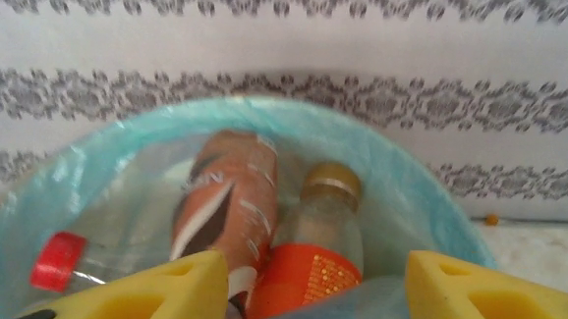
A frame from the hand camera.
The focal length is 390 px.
If the robot grabbed at the view's centre and missed the red cap near (56, 260), which way should the next attempt move, right or left?
Left
If the red cap near (56, 260) is tapped gently on its left side as the camera sees it, so it shifts a bit, are the brown-labelled bottle near (226, 198) and the red cap near (56, 260) closer together or further apart afterwards?
Closer together
Turn the image a quarter turn anticlockwise: which of the brown-labelled bottle near (226, 198) or the red cap near (56, 260) is then nearer the left-hand edge?
The brown-labelled bottle
